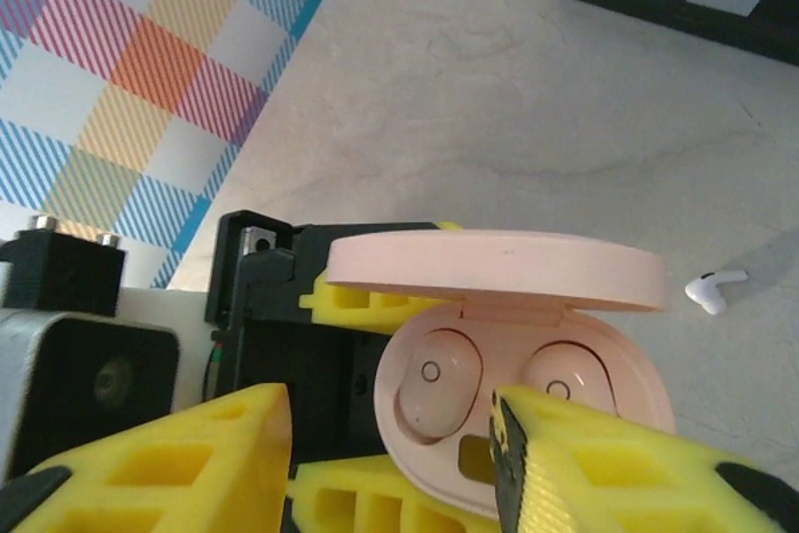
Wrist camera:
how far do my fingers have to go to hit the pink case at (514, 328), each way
Right by 25 mm, up by 5 mm, forward by 17 mm.

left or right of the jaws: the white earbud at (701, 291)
Right.

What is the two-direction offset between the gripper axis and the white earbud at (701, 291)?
Right by 184 mm, down by 102 mm.

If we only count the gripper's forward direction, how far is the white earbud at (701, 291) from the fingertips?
185 mm.

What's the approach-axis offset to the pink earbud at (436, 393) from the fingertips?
13 mm.

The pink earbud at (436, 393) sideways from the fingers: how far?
Right by 10 mm.

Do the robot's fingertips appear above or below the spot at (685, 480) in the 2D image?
Above.

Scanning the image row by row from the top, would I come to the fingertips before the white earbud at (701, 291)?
No.

